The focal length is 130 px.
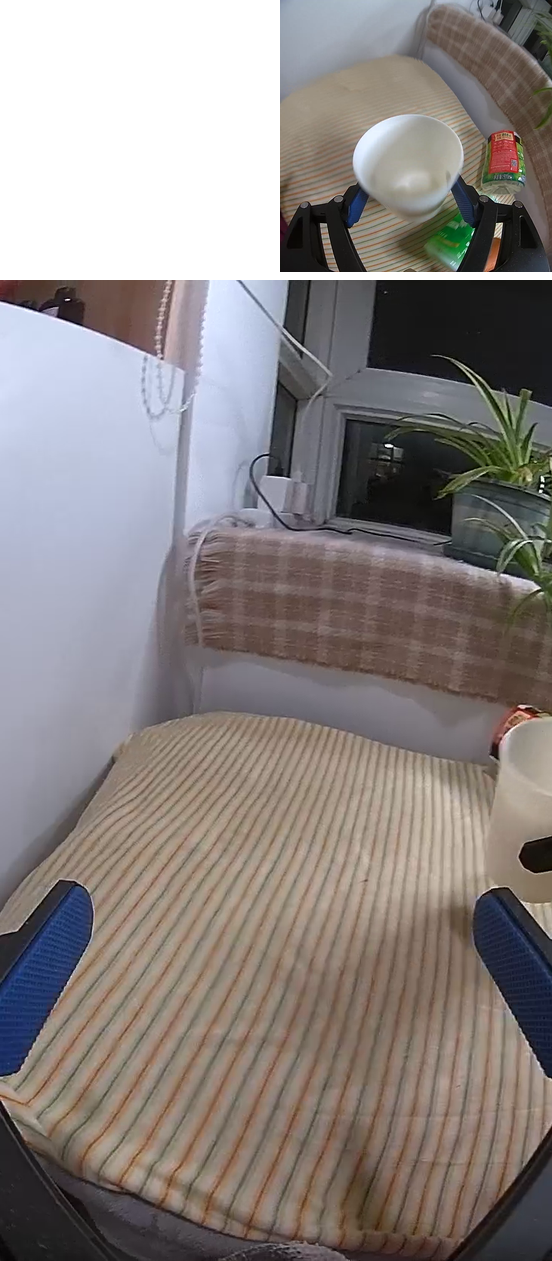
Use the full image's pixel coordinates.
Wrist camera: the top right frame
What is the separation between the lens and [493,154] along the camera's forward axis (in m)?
0.184

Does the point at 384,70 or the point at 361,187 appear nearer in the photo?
the point at 361,187

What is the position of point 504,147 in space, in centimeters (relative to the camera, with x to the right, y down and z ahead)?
(14.4, 1.7, 17.2)

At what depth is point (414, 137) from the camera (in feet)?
0.387

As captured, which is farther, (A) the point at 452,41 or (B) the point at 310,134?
(A) the point at 452,41

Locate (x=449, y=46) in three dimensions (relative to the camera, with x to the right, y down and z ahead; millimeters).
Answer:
(91, -238, 274)

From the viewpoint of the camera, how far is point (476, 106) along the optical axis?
29.0cm

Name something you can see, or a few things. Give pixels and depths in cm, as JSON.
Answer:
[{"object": "red label", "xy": [505, 161], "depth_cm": 15.7}, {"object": "white plastic cup", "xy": [407, 163], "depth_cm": 12.6}]

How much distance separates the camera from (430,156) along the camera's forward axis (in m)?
0.121

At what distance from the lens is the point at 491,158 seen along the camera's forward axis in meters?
0.183

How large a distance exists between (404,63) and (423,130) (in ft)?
0.931

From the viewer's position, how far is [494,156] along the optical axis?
0.587 feet

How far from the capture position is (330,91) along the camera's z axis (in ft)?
0.719

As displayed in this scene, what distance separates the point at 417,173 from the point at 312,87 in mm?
304

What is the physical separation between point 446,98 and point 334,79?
0.875ft

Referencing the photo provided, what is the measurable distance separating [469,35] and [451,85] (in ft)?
0.510

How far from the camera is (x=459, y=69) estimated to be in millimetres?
289

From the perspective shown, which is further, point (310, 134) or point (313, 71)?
point (313, 71)
